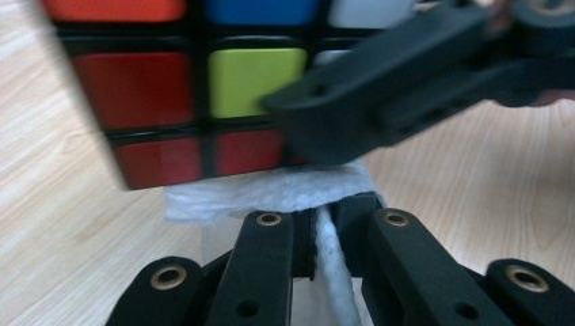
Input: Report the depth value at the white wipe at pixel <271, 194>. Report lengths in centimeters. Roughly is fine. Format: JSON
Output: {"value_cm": 10}
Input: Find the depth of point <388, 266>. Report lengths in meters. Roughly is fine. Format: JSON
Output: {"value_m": 0.07}
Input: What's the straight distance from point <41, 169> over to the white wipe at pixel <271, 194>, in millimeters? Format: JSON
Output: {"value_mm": 167}
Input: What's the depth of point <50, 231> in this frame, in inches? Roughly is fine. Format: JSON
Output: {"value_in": 6}
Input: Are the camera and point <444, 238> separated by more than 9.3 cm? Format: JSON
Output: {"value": true}
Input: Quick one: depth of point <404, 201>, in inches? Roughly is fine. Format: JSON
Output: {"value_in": 7}
